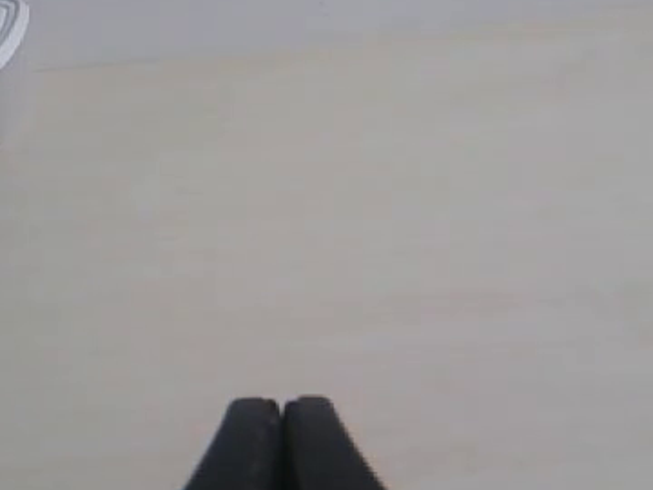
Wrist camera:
What's the difference between how far the surface at (x=467, y=49) is and how far the surface at (x=572, y=314) is from the camera?
By about 271 mm.
depth from camera for the surface at (x=331, y=48)
721 mm from the camera.
The surface at (x=441, y=2): how much farther than the surface at (x=253, y=382)?
Roughly 328 mm farther from the camera.
How far apart are the surface at (x=77, y=68) and the surface at (x=331, y=48) in real space, point to point?
Just about 207 mm.
Depth estimate for the surface at (x=77, y=68), please.
Roughly 710 mm.
